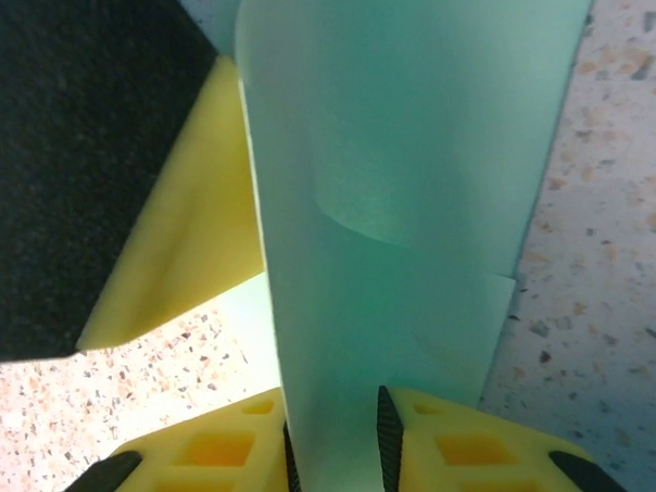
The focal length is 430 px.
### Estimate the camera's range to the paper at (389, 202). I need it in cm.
About 9.2cm

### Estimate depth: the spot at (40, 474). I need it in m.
About 0.160m

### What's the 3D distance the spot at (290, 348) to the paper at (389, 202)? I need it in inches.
About 1.5in

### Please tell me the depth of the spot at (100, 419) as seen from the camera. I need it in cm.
About 14.5cm

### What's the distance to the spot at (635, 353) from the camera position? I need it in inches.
About 3.0in

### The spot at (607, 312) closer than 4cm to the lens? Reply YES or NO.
NO

